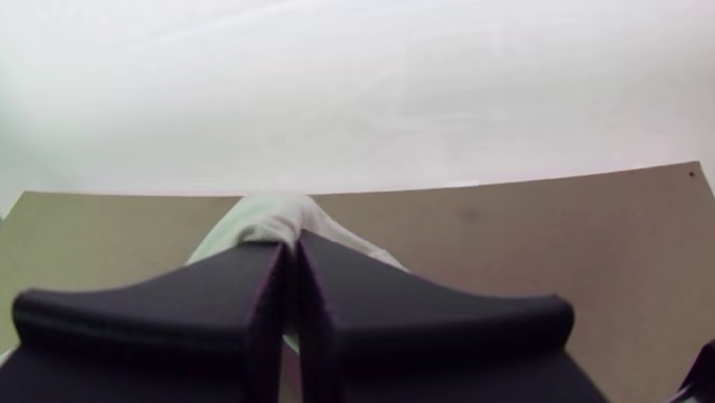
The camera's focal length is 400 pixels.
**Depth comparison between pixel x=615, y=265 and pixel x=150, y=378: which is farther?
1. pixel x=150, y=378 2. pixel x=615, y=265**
2.

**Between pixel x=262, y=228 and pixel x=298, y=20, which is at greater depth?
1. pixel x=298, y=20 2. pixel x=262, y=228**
1.

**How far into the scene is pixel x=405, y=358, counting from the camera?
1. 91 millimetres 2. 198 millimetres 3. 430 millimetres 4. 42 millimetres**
4.

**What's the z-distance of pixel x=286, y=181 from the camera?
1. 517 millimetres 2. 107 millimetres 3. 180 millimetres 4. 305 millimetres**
1.

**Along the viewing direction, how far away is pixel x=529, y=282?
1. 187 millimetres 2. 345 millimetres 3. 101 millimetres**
2.

